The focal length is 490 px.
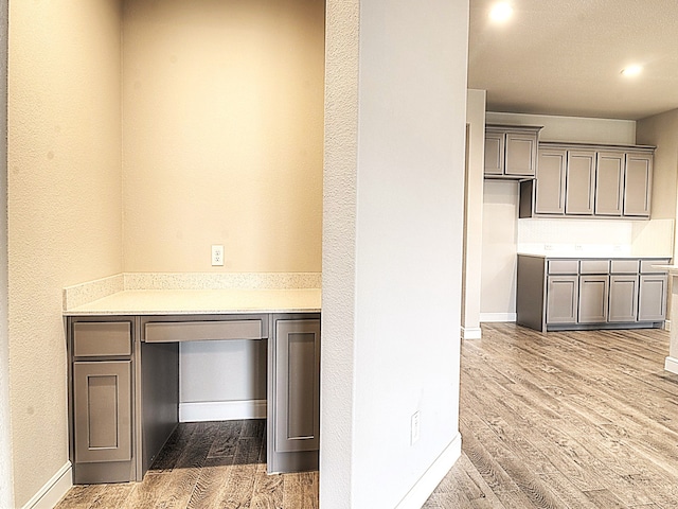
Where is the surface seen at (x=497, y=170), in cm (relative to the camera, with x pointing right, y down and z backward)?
(185, -98, -571)

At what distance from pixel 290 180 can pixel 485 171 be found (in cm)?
350

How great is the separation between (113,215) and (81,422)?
1.05 meters

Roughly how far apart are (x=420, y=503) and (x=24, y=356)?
165 centimetres

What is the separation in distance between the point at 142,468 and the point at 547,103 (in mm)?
5669

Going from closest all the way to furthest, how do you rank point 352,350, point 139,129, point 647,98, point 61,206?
point 352,350 < point 61,206 < point 139,129 < point 647,98

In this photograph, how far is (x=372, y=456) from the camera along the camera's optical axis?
168 cm

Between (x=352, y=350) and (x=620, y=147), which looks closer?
(x=352, y=350)

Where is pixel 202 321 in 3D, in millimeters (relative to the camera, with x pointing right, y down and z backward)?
(-616, 305, -2217)

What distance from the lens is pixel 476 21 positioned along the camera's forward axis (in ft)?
11.8

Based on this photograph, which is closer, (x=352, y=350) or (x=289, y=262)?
(x=352, y=350)

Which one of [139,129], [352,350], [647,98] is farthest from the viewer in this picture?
[647,98]

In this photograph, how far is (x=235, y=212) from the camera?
2824 mm

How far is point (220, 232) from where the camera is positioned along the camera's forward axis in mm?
2822

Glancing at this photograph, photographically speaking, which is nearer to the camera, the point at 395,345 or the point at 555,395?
the point at 395,345

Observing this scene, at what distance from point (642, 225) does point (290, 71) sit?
5.70 m

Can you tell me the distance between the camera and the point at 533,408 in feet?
10.6

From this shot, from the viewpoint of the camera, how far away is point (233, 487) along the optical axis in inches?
86.0

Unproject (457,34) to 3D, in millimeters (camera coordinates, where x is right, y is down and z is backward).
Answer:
(535, -995, -2217)

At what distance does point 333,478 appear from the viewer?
166 cm

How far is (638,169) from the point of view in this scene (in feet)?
20.4

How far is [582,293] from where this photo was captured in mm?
5863

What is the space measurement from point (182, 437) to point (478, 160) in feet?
13.4
